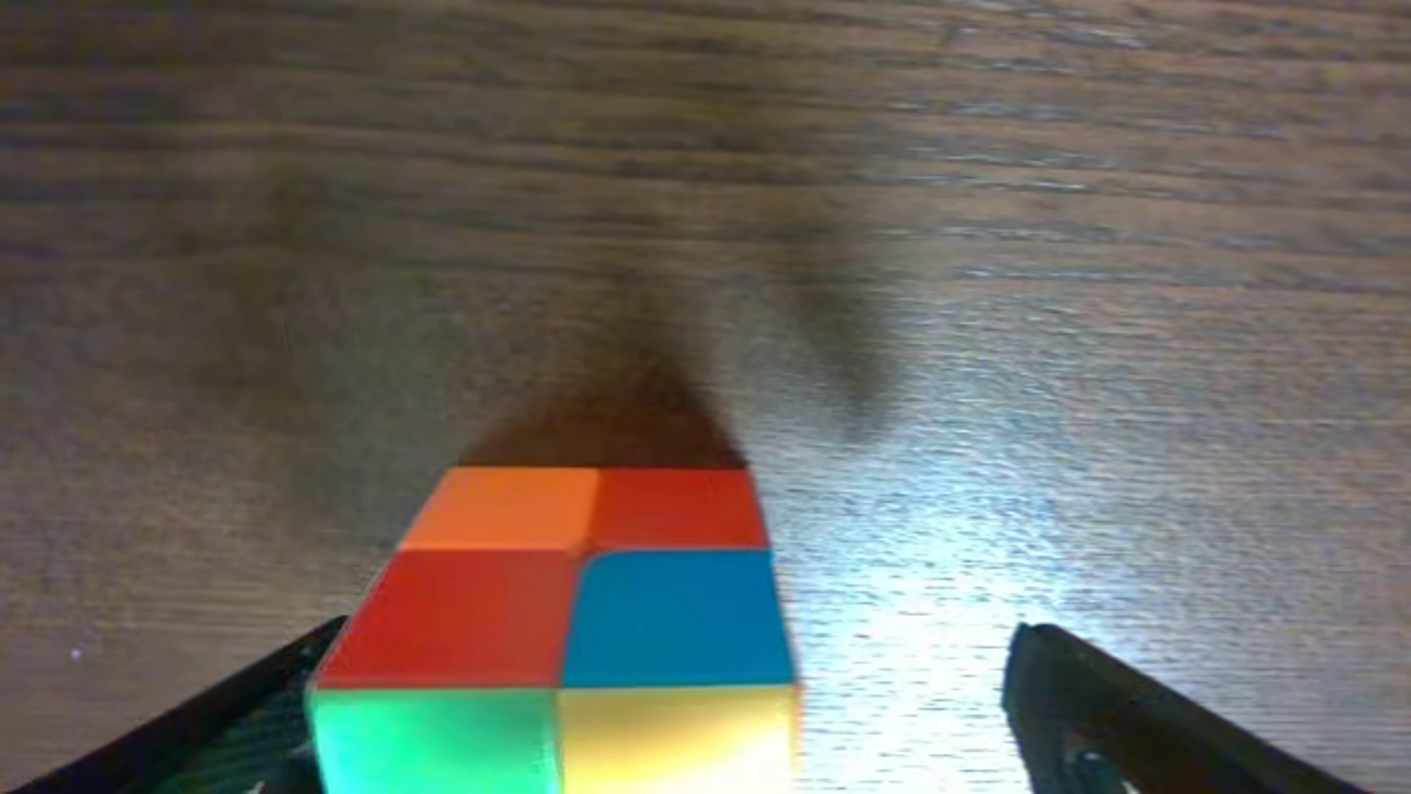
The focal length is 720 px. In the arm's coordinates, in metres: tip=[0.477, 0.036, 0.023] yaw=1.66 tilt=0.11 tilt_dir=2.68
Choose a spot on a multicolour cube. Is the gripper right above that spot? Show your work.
Multicolour cube: at (561, 662)
Where the gripper would land: (697, 657)
Error right in the image ≈ -0.015 m
Error up in the image ≈ 0.013 m
Image right, in the arm's axes = (cos(yaw), sin(yaw)) = (cos(1.66), sin(1.66)) = (-0.089, 0.996)
Image up, in the arm's axes = (-sin(yaw), cos(yaw)) = (-0.996, -0.089)
Move = error right × image right + error up × image up = -0.015 × (-0.089, 0.996) + 0.013 × (-0.996, -0.089) = (-0.012, -0.016) m
Target = tip + move = (0.477, 0.036) + (-0.012, -0.016) = (0.465, 0.020) m
Length of the move = √((-0.012)² + (-0.016)²) = 0.02000 m
Lined up (within 0.02 m)? 0.02000 ≥ 0.02, so no
